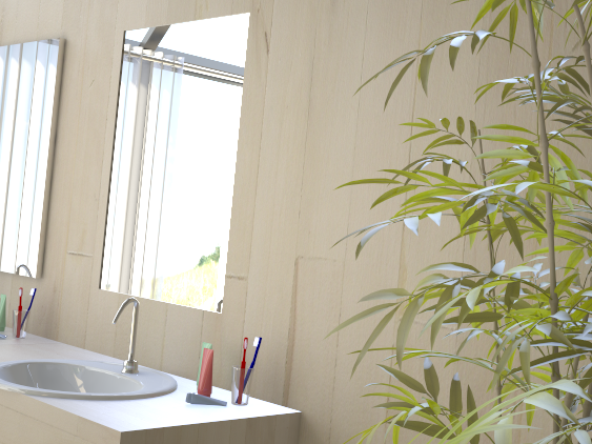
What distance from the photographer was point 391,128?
7.36 ft

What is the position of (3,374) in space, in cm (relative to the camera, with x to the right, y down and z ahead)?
(-81, 42, 267)

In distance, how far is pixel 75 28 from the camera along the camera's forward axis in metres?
3.39

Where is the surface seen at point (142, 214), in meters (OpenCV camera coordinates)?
(-0.48, -0.03, 3.00)

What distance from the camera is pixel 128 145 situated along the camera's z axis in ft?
10.1

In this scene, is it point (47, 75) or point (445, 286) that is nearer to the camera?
point (445, 286)

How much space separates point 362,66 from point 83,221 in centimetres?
134

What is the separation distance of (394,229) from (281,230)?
405 mm

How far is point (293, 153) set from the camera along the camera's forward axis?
8.19 feet

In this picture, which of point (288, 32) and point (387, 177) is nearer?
point (387, 177)

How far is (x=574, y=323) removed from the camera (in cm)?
113

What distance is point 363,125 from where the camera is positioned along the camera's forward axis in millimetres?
2315

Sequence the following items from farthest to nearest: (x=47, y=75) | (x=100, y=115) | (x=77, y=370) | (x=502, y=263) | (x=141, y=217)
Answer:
(x=47, y=75) > (x=100, y=115) > (x=141, y=217) > (x=77, y=370) > (x=502, y=263)

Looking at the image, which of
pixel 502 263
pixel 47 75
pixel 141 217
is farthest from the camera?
pixel 47 75

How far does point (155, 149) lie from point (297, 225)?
720 mm

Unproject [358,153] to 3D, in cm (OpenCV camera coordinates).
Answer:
(16, -17, 232)

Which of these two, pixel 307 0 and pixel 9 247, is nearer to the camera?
pixel 307 0

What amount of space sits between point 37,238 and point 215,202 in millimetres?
986

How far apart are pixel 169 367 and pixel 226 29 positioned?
102cm

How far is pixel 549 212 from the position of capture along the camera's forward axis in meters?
1.18

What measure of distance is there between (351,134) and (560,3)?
0.64 metres

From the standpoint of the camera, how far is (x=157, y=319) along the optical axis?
2897 millimetres

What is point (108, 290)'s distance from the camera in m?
3.11
